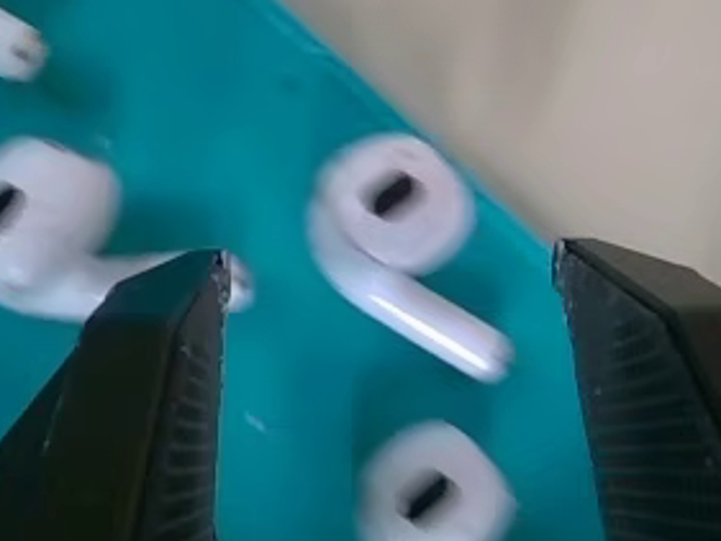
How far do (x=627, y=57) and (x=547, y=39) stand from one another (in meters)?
0.012

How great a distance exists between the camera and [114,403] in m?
0.070

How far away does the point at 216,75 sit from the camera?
0.426 feet

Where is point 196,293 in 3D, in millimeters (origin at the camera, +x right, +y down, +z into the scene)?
(-14, 2, 86)

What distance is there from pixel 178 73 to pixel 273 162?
17 millimetres

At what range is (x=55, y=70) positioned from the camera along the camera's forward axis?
0.125 metres

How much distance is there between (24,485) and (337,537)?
0.267 ft

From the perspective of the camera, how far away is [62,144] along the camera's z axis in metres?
0.124

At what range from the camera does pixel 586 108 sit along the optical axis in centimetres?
14.3

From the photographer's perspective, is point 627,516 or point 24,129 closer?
point 627,516

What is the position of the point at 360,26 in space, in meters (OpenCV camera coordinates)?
(0.000, -0.033, 0.135)

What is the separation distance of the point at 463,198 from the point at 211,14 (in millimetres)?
41

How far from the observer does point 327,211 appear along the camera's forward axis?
12.5 cm

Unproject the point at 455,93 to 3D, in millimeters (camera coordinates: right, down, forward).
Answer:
(13, -25, 139)

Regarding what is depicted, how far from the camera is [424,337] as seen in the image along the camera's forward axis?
0.132 meters

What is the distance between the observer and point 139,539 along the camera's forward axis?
61 millimetres

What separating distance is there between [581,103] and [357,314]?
0.044 metres

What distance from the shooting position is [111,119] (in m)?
0.127

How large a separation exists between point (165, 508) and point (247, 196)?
71 mm
